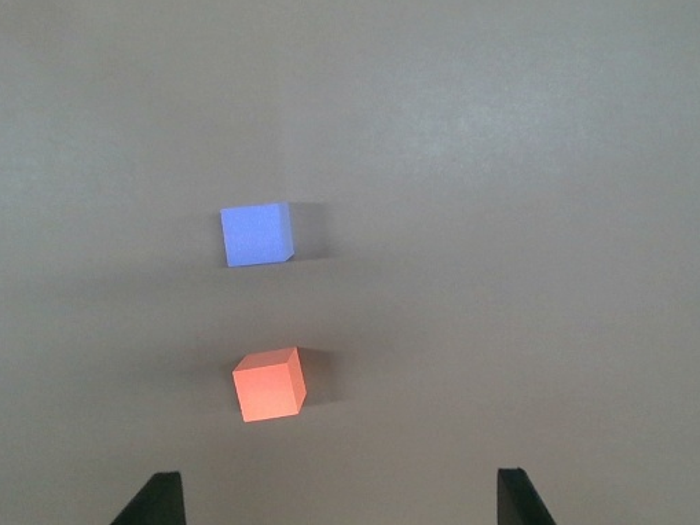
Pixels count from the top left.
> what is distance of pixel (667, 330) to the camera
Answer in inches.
23 inches or so.
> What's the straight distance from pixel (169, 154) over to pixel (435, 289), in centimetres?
Looks like 33 centimetres.
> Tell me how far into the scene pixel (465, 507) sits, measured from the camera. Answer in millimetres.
I'd estimate 646 millimetres.
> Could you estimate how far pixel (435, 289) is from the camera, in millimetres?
It's roughly 606 millimetres from the lens.
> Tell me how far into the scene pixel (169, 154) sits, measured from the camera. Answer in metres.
That's 0.61 metres.
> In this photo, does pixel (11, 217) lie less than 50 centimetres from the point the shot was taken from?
no
